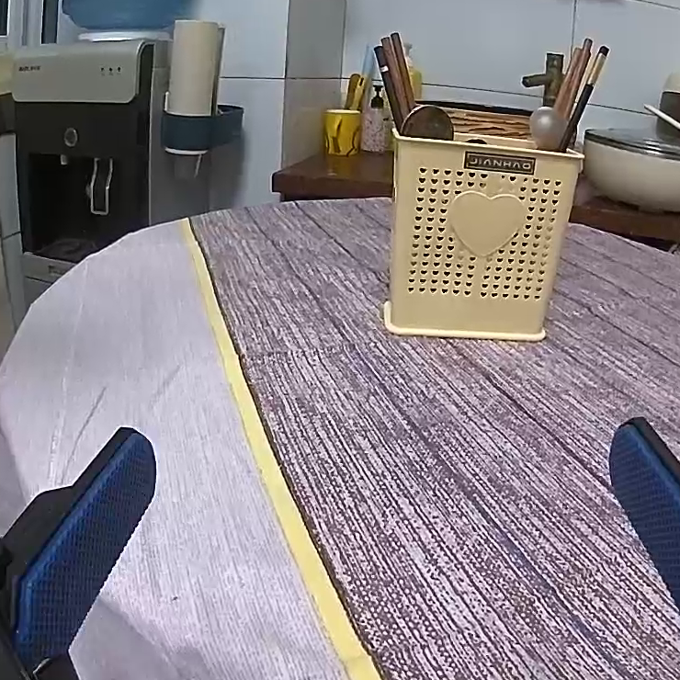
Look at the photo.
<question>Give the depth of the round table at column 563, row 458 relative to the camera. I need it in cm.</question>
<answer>30.2</answer>
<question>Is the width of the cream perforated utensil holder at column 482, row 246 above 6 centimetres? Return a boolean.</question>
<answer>true</answer>
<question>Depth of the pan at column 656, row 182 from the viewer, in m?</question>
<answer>0.923</answer>
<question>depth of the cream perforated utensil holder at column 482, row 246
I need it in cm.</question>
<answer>41.8</answer>
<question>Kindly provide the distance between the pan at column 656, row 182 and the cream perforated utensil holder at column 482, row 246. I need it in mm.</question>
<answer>671</answer>
